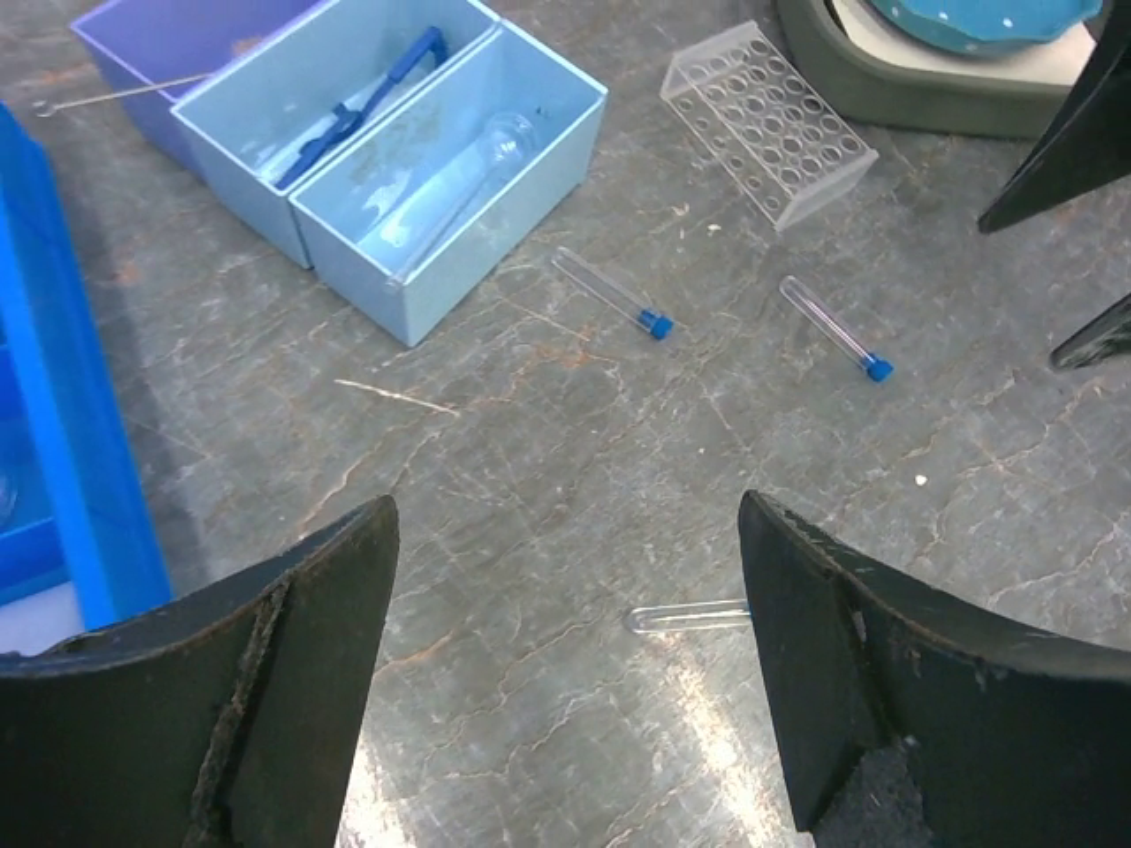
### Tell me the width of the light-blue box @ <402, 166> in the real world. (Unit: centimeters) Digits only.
9.5

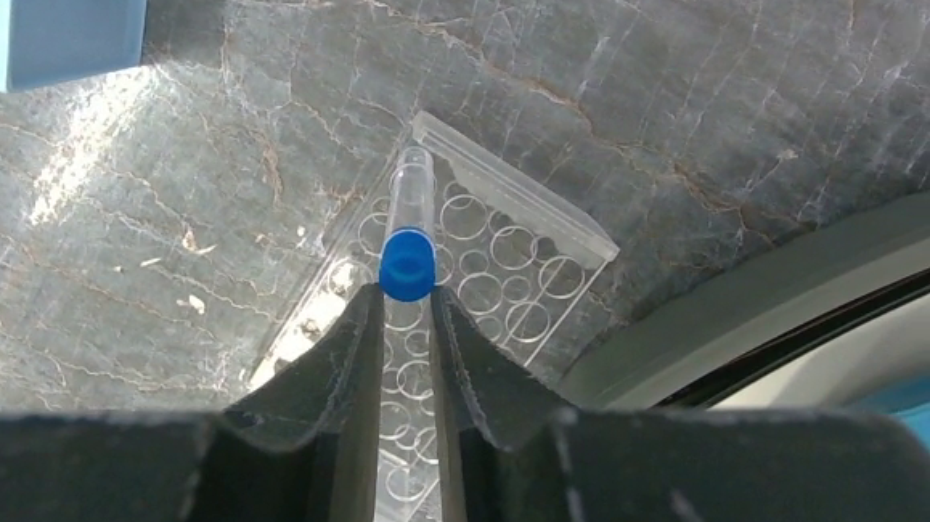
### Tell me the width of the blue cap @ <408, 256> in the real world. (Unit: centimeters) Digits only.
1.2

